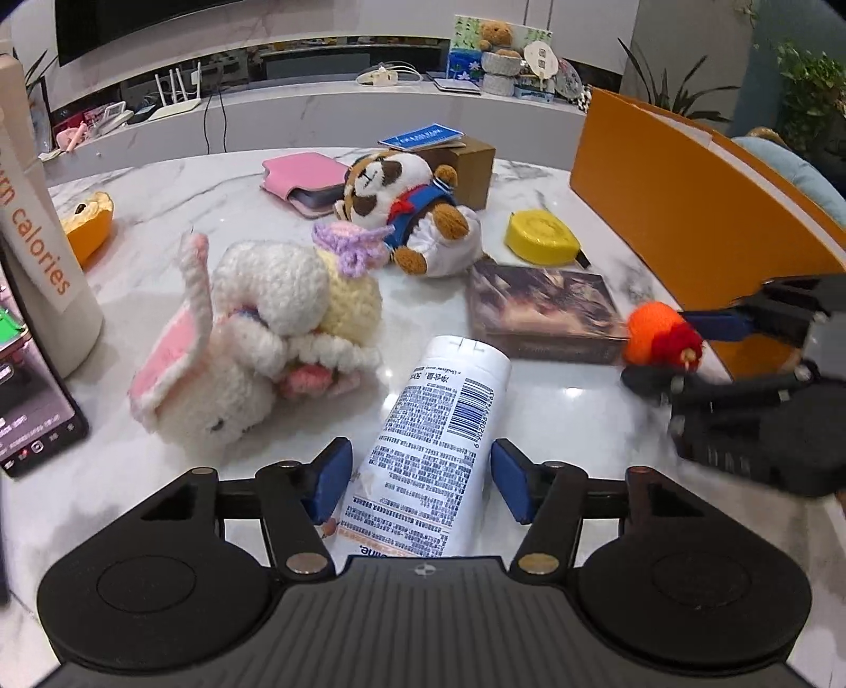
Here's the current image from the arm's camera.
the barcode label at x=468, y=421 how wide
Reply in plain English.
I'd say 13 millimetres.

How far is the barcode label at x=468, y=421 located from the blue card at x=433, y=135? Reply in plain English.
I get 228 millimetres.

